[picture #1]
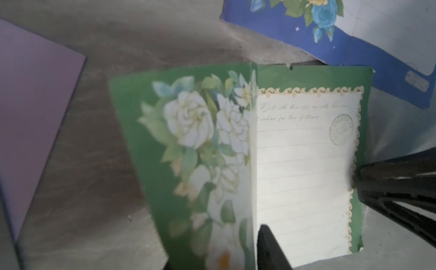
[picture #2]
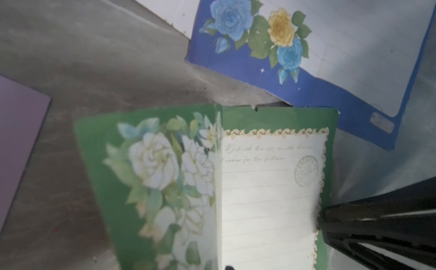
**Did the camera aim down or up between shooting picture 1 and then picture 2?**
Up

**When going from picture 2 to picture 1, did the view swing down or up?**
Down

